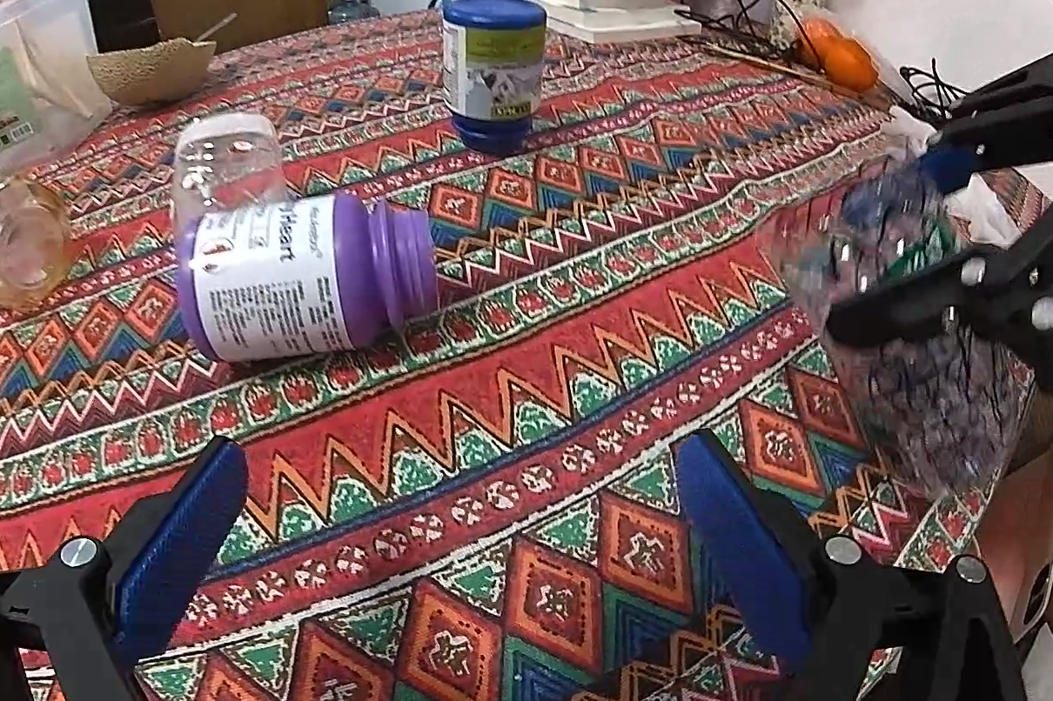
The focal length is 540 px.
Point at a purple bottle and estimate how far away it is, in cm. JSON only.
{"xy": [326, 271], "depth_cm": 18.3}
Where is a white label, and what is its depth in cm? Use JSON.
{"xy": [264, 263], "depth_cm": 18.1}
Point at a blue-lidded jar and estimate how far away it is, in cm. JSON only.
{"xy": [496, 36], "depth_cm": 27.8}
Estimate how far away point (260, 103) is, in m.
0.446
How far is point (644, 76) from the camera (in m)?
0.459
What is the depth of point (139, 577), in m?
0.063
